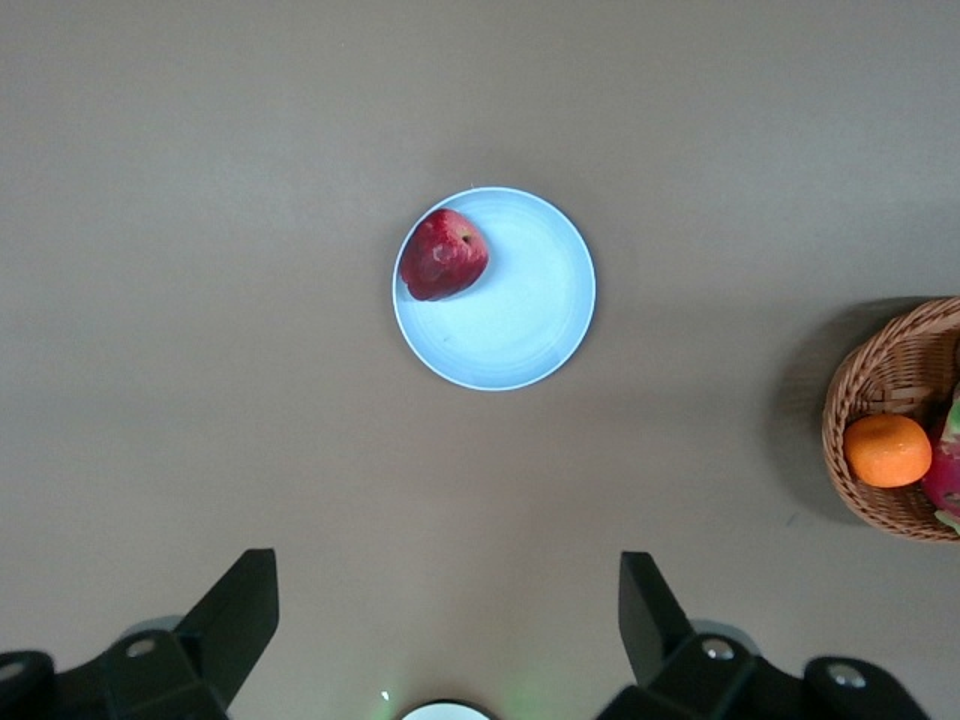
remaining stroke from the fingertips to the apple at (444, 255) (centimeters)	37.3
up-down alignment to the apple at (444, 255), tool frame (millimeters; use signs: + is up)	130
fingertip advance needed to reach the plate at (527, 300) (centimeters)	43.5
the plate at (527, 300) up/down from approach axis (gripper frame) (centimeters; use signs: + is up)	9.1
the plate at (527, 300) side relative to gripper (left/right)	right
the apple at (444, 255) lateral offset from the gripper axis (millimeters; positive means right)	-26
